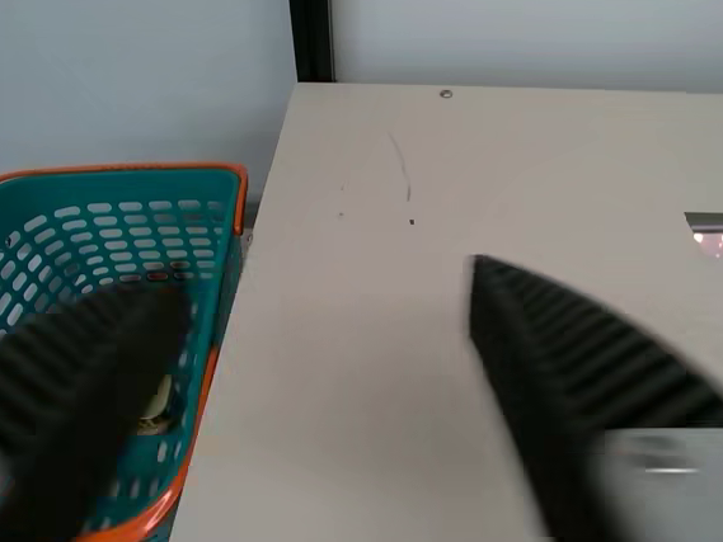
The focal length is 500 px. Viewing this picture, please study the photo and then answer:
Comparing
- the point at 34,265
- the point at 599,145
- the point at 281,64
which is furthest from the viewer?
the point at 281,64

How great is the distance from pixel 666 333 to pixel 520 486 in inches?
6.24

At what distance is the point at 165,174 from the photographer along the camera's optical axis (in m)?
0.535

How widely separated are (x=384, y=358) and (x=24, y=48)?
0.593m

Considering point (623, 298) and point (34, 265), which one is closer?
point (623, 298)

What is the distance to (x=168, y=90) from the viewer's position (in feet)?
2.057

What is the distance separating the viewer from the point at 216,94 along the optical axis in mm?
630

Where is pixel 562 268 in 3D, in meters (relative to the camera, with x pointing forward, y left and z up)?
(0.377, -0.153, 0.002)

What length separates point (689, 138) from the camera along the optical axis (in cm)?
48.4

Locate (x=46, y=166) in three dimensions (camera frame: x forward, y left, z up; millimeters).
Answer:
(722, 465, 154)

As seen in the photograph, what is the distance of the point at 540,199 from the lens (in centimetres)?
42.8

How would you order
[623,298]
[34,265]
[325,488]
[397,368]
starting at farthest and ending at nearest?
[34,265] > [623,298] > [397,368] > [325,488]

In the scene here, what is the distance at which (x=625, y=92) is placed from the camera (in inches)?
21.35

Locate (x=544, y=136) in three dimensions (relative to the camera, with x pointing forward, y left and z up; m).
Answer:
(0.489, -0.182, 0.134)

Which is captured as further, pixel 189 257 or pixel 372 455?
pixel 189 257

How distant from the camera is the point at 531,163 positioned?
46.0 centimetres

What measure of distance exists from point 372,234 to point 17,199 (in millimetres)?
389

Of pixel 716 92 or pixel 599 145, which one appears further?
pixel 716 92

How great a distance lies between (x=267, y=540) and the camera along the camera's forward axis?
25.8 centimetres

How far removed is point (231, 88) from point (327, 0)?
0.185 metres

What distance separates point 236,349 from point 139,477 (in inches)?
10.31

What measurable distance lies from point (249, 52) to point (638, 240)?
468mm

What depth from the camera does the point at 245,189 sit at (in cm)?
48.5
